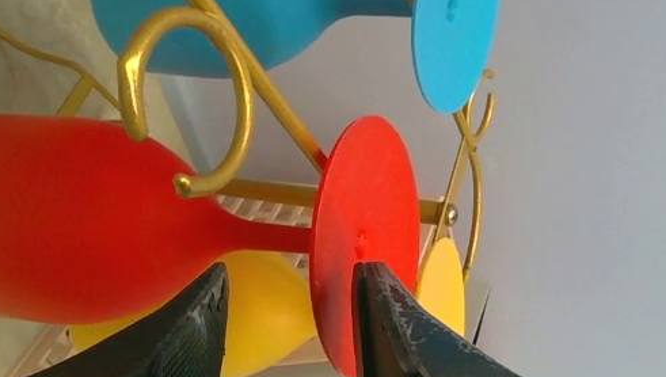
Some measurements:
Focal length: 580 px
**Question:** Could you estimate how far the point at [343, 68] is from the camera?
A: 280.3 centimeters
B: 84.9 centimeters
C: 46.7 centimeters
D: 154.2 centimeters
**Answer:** C

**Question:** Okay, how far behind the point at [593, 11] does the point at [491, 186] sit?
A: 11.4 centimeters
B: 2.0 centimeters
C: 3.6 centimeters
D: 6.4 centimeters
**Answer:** A

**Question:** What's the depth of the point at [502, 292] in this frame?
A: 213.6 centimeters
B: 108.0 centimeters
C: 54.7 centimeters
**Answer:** C

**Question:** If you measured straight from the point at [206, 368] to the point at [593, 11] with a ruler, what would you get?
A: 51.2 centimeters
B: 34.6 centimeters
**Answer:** B

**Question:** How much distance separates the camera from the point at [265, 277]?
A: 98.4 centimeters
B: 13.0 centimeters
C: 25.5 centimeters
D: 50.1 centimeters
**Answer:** C

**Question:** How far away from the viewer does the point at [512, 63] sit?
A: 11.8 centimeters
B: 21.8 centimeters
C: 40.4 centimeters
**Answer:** C

